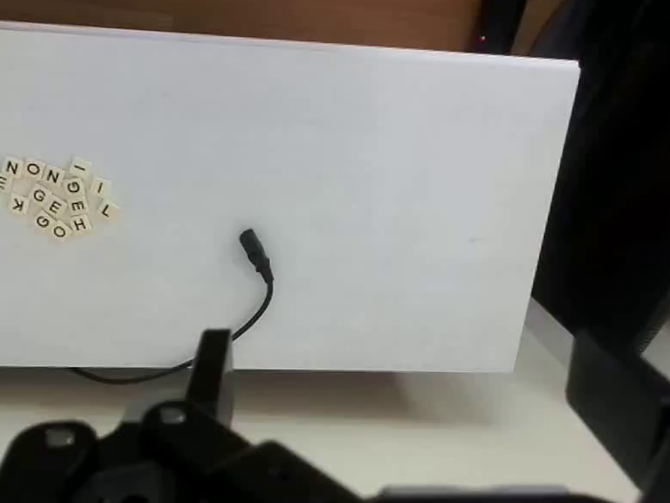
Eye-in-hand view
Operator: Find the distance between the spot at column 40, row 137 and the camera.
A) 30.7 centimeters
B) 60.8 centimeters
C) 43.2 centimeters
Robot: B
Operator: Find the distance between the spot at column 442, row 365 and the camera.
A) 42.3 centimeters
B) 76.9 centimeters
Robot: B
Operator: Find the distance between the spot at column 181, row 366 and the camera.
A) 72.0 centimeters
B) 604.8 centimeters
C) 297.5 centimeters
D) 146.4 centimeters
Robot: A
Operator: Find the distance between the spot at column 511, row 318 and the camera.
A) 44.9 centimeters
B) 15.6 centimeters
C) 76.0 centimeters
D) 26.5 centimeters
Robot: C
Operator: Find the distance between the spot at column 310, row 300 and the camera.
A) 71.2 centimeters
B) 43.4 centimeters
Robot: A
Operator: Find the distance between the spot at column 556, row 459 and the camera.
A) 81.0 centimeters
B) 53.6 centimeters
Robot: A
